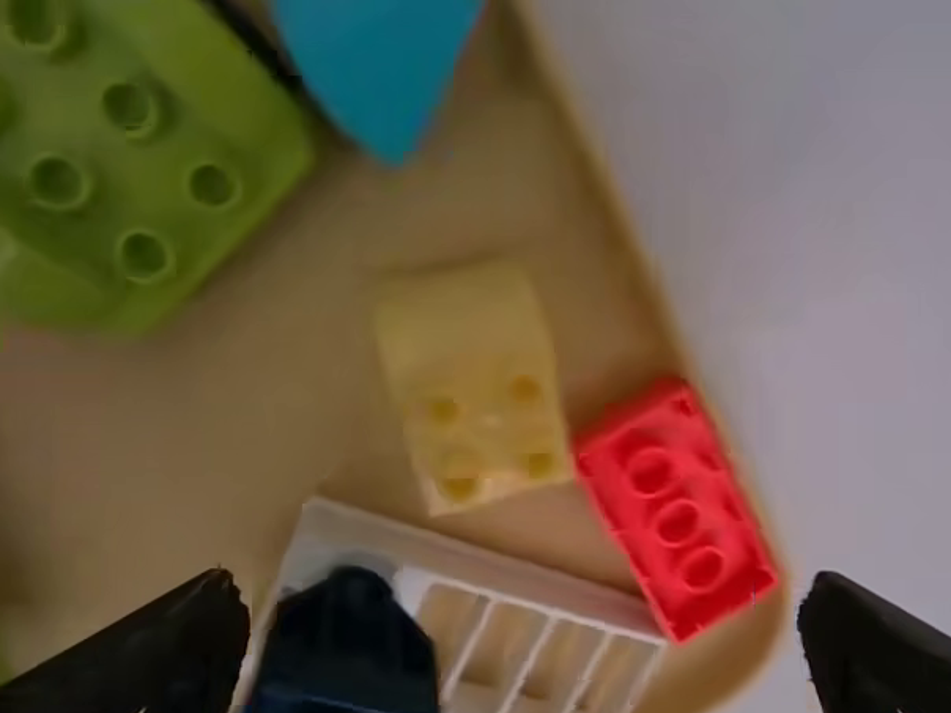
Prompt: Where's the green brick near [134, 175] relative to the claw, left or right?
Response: left

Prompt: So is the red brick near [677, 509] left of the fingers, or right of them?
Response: right

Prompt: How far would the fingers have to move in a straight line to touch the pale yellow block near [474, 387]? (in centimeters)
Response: 5.1 centimeters

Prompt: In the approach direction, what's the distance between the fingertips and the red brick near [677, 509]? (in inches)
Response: 2.3 inches

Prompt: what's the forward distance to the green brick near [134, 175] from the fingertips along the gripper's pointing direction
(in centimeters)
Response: 3.7 centimeters

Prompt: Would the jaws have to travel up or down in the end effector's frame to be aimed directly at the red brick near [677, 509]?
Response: down

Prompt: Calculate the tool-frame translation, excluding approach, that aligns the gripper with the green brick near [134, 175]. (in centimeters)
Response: left by 6.5 centimeters / up by 5.9 centimeters

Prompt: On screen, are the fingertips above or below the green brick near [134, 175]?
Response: below

